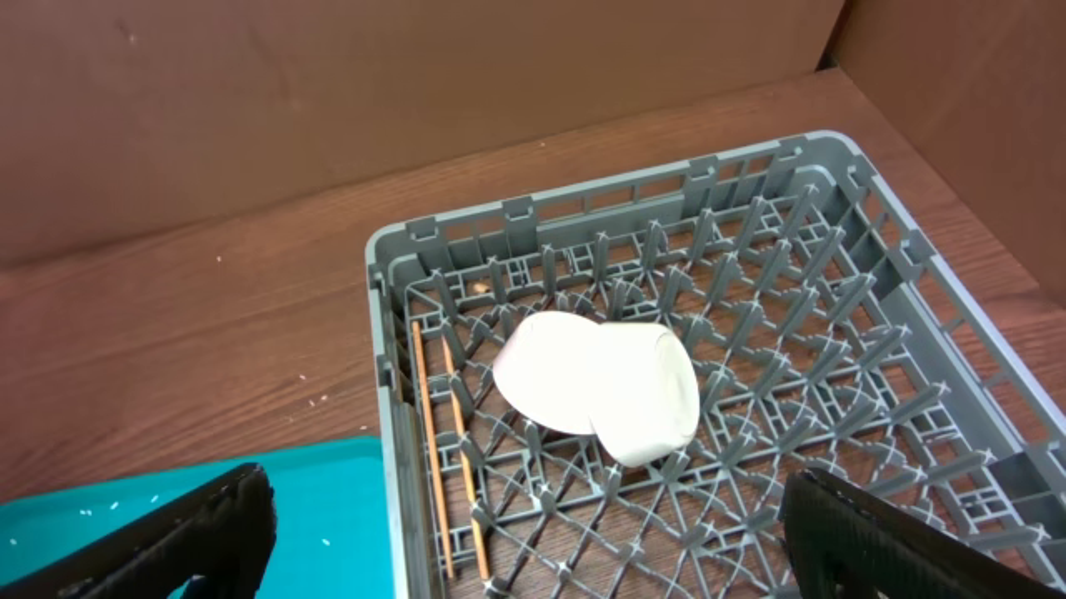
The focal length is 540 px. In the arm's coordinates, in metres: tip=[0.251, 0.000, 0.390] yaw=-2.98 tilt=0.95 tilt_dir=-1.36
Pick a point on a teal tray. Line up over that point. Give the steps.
Teal tray: pixel (330, 563)
Spot straight below the gripper: (562, 582)
Error right in the picture ~ -0.197 m
Error up in the picture ~ 0.013 m
Picture right, in the arm's axes = (cos(yaw), sin(yaw)) = (cos(-2.98), sin(-2.98)) = (-0.987, -0.161)
Picture up, in the arm's axes = (-sin(yaw), cos(yaw)) = (0.161, -0.987)
Move = error right * picture right + error up * picture up = -0.197 * (-0.987, -0.161) + 0.013 * (0.161, -0.987) = (0.197, 0.019) m
Goal = tip + move = (0.251, 0.000) + (0.197, 0.019) = (0.448, 0.019) m
Distance to move = sqrt(0.197**2 + 0.019**2) = 0.198 m
Already lined up (within 0.02 m)? 0.198 >= 0.02, so no
